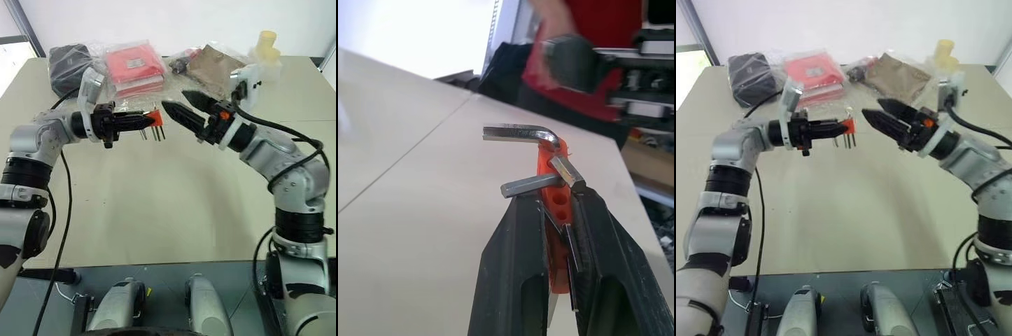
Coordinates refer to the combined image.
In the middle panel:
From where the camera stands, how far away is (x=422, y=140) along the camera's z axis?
1.447 feet

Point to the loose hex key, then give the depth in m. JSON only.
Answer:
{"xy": [520, 133], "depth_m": 0.097}

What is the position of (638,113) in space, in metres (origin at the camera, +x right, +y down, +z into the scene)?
(0.073, -0.031, 0.149)

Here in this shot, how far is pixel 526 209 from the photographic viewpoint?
0.248 feet

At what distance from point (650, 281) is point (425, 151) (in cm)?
38.9

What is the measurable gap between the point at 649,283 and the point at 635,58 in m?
0.13

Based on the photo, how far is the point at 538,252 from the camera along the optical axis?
0.06 m

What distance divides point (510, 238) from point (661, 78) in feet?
0.43

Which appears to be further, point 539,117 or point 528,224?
point 539,117

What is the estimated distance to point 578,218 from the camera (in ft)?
0.24

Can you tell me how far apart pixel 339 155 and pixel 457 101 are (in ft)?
1.09

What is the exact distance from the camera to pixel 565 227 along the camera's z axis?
0.248 feet

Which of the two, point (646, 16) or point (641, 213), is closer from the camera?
point (646, 16)

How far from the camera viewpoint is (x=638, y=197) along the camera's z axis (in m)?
0.48

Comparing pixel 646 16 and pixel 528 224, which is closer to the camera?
pixel 528 224

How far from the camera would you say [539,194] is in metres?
0.08

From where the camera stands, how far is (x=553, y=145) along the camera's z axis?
9.1cm

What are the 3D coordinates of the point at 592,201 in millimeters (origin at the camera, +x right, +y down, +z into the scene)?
(25, 10, 78)
